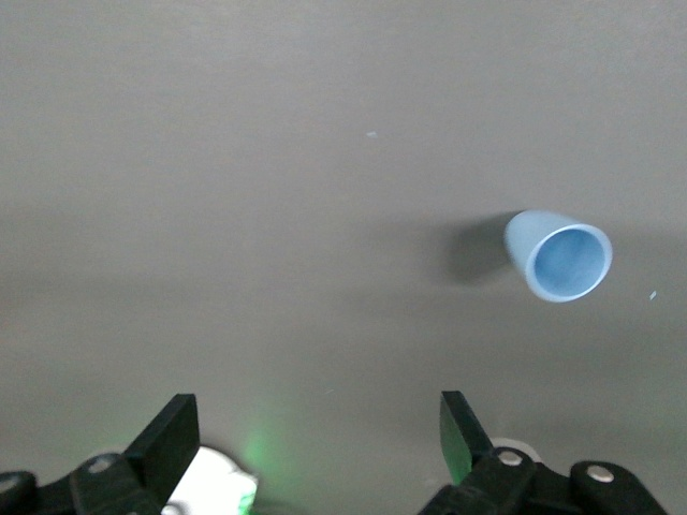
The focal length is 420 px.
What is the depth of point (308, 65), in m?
0.429
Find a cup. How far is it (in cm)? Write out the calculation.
Position in the image: (561, 254)
Edge pixels: (504, 241), (604, 274)
Apparent span = √((604 - 504)² + (274 - 241)²) = 105 px
Actual span ≈ 10.6 cm
Distance = focal length × actual span / apparent span = 420 × 10.6 / 105 = 42.4 cm
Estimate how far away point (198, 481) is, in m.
0.592
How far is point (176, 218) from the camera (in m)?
0.490
